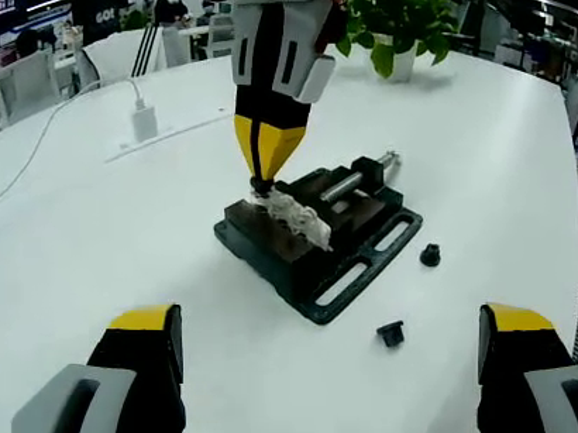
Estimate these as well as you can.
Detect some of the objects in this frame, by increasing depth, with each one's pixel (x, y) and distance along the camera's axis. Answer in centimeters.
small black plastic part: [391, 334], 17.0 cm
crumpled clear plastic: [302, 220], 20.6 cm
small black plastic part: [430, 257], 23.4 cm
white power adapter: [144, 119], 39.5 cm
green potted plant: [136, 20], 238.5 cm
gray mesh chair: [220, 41], 290.1 cm

